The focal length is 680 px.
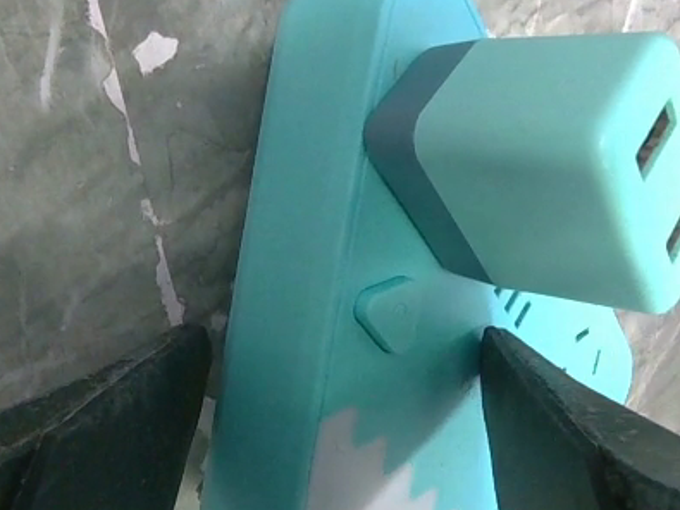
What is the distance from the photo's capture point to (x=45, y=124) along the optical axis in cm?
12.3

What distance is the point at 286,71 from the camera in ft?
0.410

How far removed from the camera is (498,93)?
0.318ft

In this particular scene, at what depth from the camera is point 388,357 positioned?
5.01 inches

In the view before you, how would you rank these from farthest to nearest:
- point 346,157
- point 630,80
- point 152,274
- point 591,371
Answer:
1. point 591,371
2. point 152,274
3. point 346,157
4. point 630,80

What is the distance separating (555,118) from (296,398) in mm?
66

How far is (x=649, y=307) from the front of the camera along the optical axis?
10.1 centimetres

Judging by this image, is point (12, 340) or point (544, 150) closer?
point (544, 150)

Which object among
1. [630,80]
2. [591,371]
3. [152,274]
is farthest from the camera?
[591,371]

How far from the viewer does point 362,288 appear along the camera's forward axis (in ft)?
0.396

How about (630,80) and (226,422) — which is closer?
(630,80)

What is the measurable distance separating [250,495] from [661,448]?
77 millimetres

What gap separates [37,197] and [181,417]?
0.050 meters

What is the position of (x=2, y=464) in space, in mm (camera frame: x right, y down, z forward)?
(-36, 22, 73)

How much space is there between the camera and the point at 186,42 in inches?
5.22

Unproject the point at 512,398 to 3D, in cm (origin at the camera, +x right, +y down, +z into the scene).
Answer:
(3.1, 2.6, 12.1)

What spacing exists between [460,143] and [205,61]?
62mm

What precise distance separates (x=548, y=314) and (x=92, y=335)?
106 millimetres

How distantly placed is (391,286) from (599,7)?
0.122 meters

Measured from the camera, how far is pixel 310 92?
0.121m

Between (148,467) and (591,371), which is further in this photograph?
(591,371)

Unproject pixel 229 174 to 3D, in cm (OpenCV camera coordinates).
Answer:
(-2.4, -1.7, 14.6)

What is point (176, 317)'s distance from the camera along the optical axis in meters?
0.149
